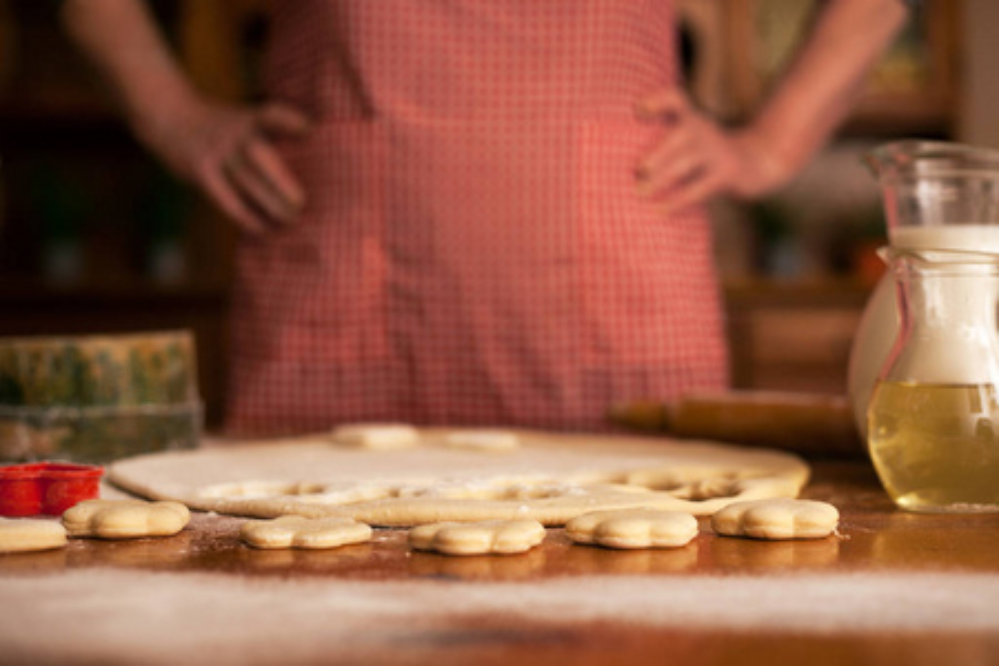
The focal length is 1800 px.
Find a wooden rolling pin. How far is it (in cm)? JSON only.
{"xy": [753, 420], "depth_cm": 112.8}
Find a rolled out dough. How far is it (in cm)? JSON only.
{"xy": [462, 476], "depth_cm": 97.8}
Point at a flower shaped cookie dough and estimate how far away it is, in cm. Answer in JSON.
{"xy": [478, 536], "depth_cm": 80.1}
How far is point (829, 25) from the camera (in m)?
1.46
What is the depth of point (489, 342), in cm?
133.4
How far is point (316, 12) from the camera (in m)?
1.35
